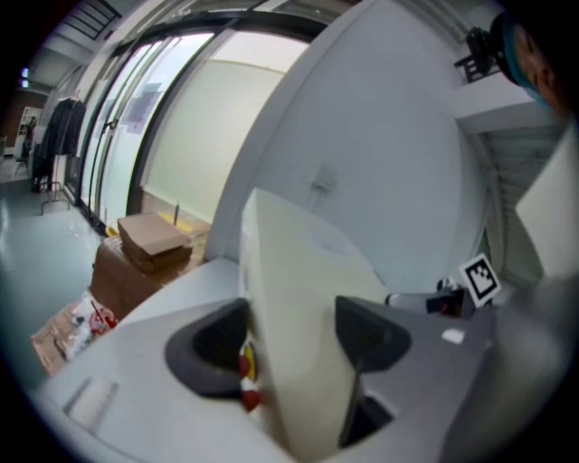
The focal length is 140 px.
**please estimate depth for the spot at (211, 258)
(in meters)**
Close to 0.58m.

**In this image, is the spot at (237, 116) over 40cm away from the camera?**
Yes.

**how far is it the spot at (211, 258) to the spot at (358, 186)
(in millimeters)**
My estimate is 760mm.

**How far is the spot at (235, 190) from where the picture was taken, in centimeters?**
Roughly 53cm.

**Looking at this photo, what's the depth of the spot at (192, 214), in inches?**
The camera is 34in from the spot at (192, 214).

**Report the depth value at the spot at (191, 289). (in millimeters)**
Somewhere near 343mm.

